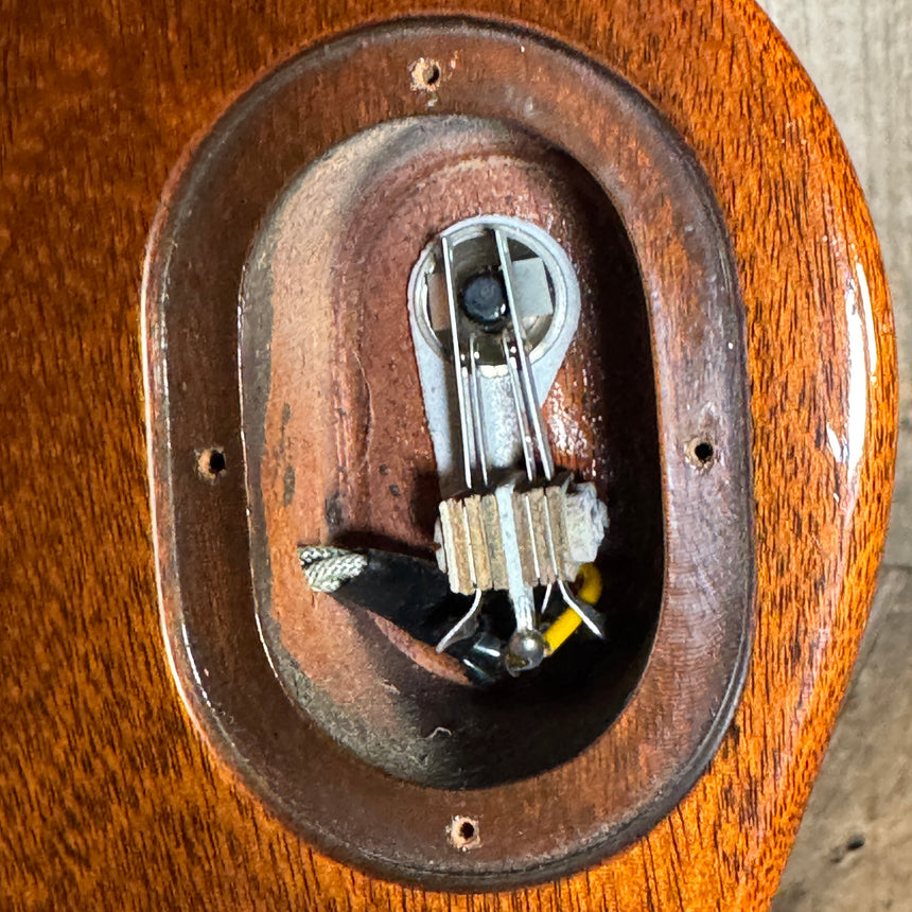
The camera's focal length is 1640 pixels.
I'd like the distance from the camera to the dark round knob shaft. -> I'd say 17.3 centimetres.
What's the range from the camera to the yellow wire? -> I'd estimate 17.2 centimetres.
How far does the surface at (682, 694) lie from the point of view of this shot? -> Approximately 15.7 centimetres.
